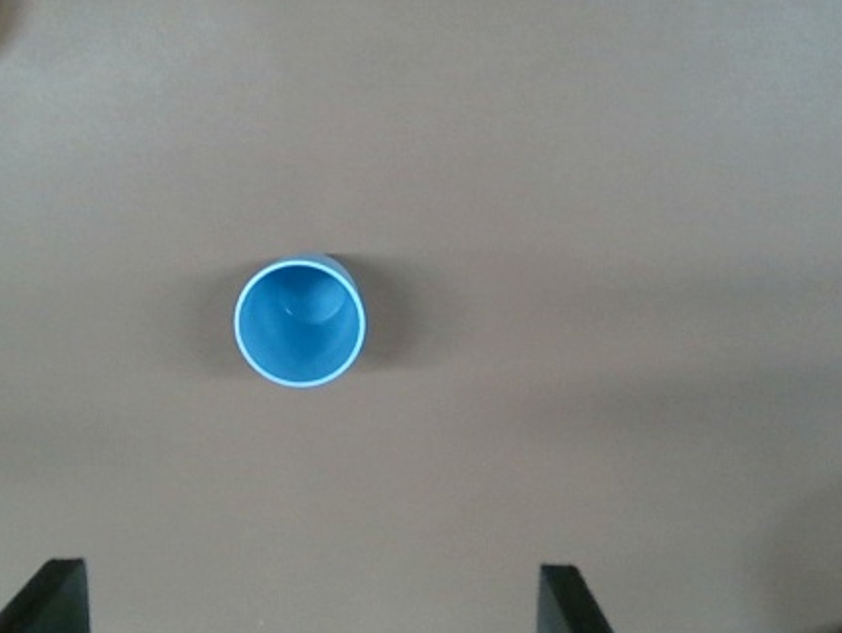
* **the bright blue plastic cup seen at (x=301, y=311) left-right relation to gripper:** left
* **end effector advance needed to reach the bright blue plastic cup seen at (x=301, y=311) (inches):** 15.7
